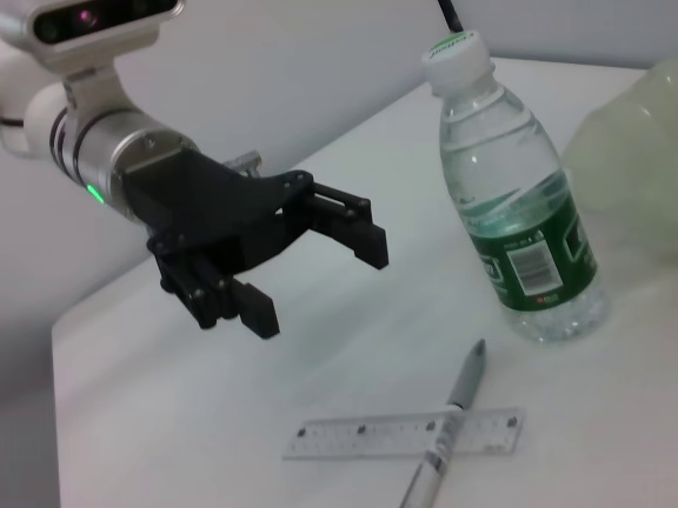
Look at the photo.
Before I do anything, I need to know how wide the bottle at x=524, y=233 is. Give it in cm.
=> approximately 5.8 cm
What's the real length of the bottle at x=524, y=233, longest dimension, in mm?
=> approximately 177 mm
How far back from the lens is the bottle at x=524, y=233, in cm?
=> approximately 36.3 cm
